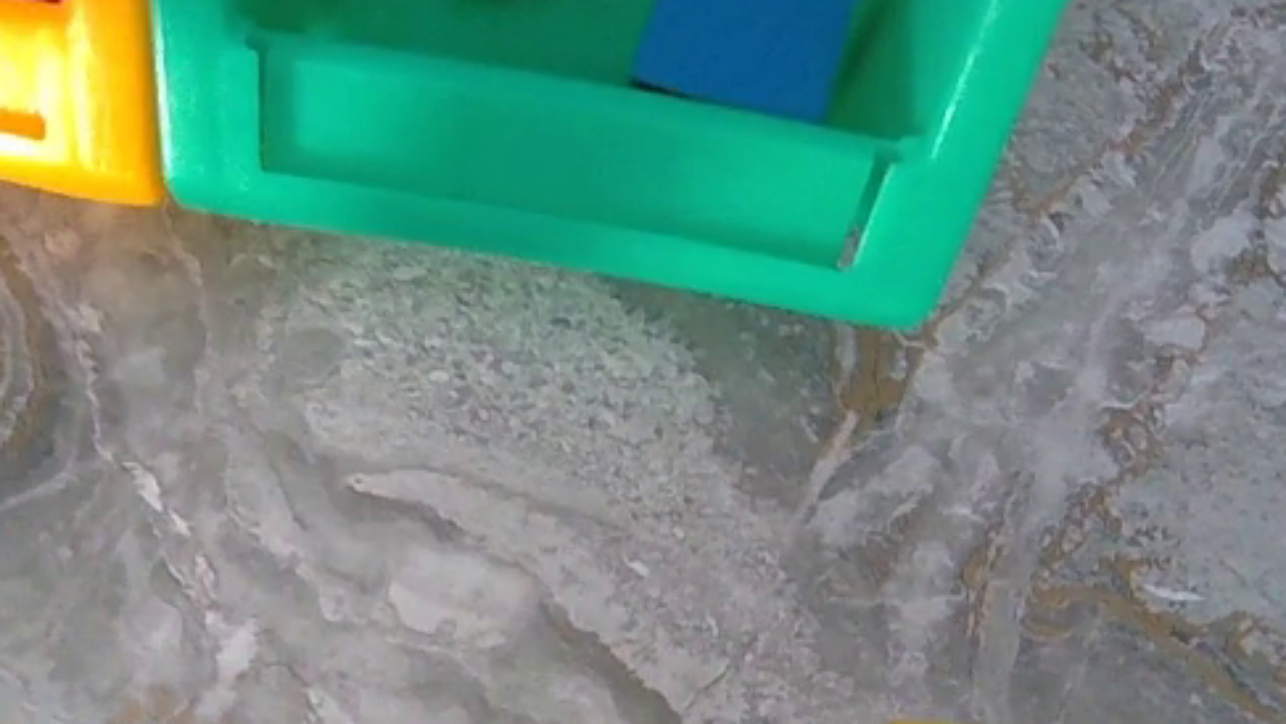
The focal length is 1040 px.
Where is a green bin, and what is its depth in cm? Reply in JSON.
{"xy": [579, 151], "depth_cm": 15.1}
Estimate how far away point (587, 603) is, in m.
0.175
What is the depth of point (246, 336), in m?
0.184
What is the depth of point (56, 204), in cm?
18.9
